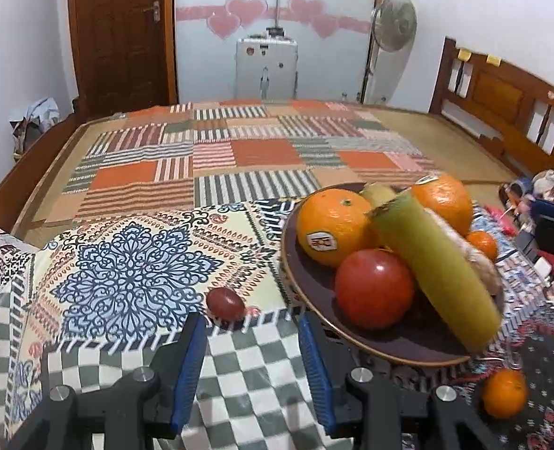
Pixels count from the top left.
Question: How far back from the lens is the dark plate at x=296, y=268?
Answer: 19.7 cm.

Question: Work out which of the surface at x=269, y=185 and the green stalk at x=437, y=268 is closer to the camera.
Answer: The green stalk at x=437, y=268.

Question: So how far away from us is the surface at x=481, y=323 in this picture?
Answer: 13.1 cm.

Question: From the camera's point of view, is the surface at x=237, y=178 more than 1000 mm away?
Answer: No.

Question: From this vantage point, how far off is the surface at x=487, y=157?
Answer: 111.2 cm.

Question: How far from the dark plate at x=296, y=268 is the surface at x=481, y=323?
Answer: 12.9 cm.

